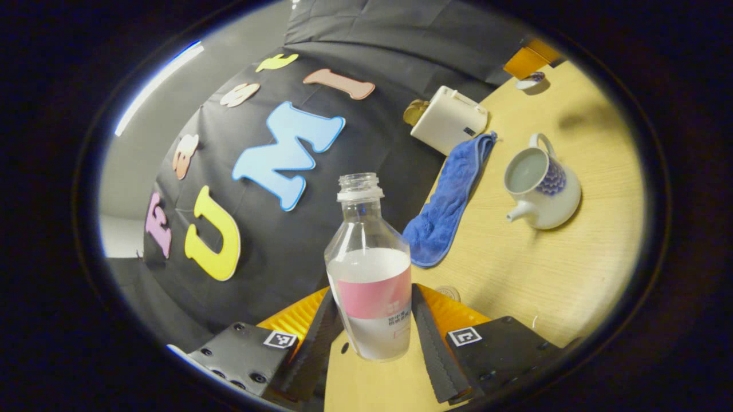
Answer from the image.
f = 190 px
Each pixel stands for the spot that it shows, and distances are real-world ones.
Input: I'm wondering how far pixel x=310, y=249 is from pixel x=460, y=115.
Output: About 0.582 meters.
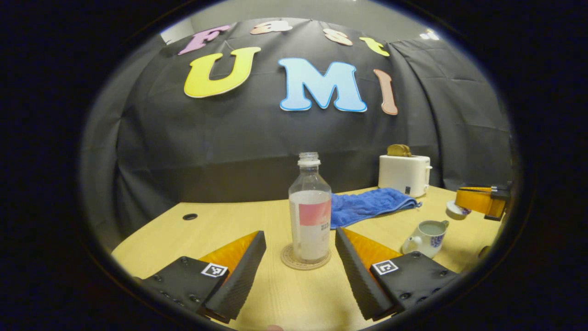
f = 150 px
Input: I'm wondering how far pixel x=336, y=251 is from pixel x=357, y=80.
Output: About 0.753 meters.
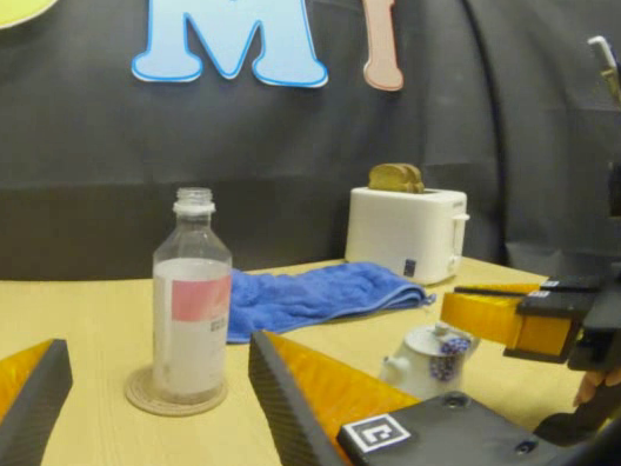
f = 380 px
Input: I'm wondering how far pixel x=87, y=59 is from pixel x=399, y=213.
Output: About 0.624 meters.
